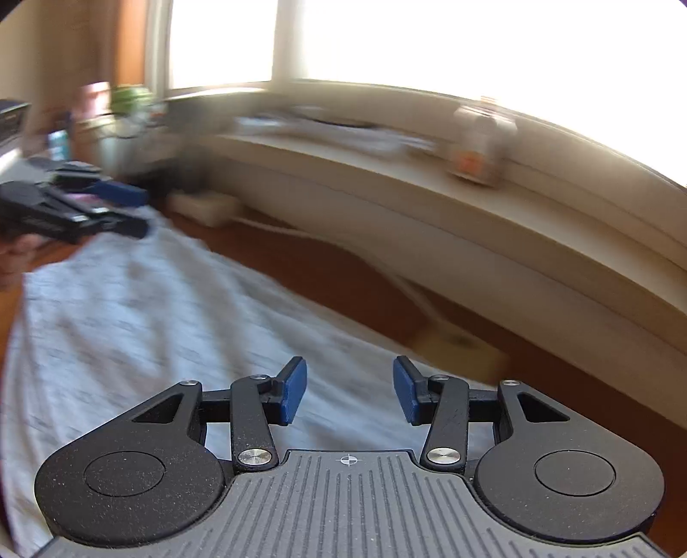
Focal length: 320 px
which is nearer, point [254, 523] or point [414, 56]

point [254, 523]

I'd like the distance from the camera to point [116, 515].

3.3 cm

From this vantage point, how far off is point [426, 547]?

3.5 cm

I want to know how far point [417, 230] is from the camera.

31.0 cm

Could you work out the distance between point [116, 515] and point [414, 56]?

46.6 cm

